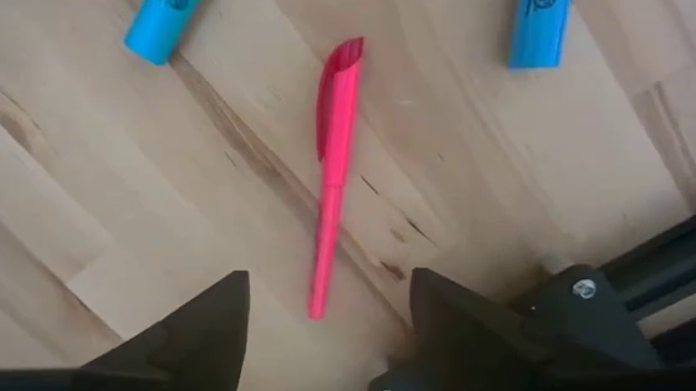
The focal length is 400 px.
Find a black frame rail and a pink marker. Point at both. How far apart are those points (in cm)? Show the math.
Black frame rail: at (659, 267), depth ≈ 18.8 cm
Pink marker: at (331, 165), depth ≈ 18.5 cm
Offset in the image plane ≈ 16.3 cm
Depth offset = 18.8 − 18.5 = 0.3 cm
Straight-line distance = √(offset in the image plane² + depth offset²) = √(16.3² + 0.3²) = 16.3 cm
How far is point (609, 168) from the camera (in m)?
0.185
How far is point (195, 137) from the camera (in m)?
0.192
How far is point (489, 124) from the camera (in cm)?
18.1
